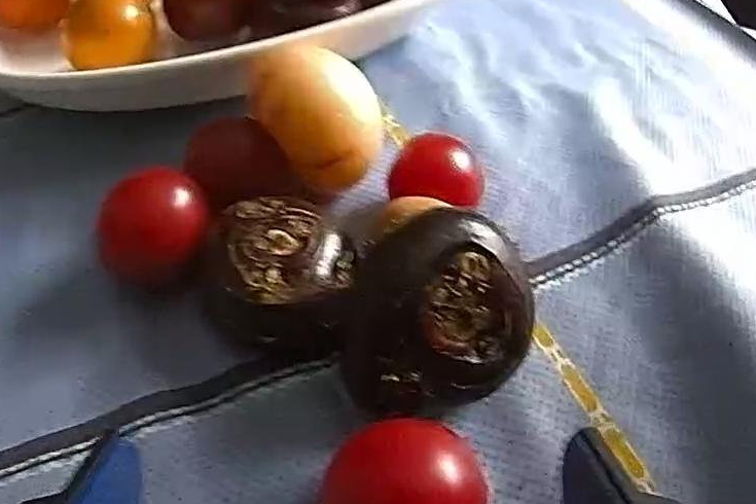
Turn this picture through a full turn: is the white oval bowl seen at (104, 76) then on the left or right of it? left
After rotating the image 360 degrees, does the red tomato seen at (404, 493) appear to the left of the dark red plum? no
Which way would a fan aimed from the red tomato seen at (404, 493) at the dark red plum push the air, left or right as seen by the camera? left
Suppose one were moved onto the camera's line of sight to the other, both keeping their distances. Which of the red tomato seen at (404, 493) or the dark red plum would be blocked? the dark red plum
